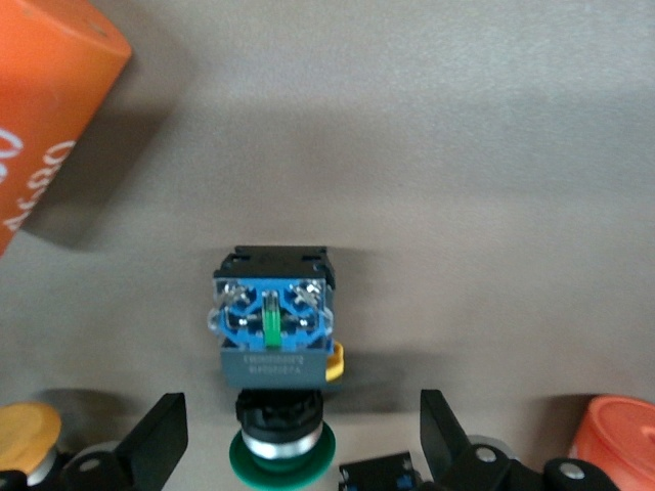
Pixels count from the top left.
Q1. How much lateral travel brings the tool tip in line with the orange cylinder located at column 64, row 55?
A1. Left: 0.05 meters

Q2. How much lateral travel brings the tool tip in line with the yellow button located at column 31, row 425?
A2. Left: 0.10 meters

